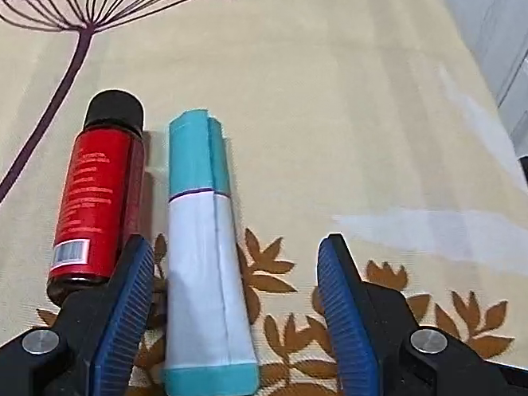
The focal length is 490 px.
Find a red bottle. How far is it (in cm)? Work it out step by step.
Position in the image: (100, 195)
Opposite edges: (62, 191), (139, 207)
Span in pixels = √((139 - 62)² + (207 - 191)²) = 79 px
Real span ≈ 2.3 cm
Depth = focal length · real span / span in pixels = 490 · 2.3 / 79 = 14.3 cm
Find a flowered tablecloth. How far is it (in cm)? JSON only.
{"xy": [315, 44], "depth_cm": 20.8}
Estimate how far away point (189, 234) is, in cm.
13.4
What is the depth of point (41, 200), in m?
0.152
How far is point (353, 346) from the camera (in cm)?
8.5
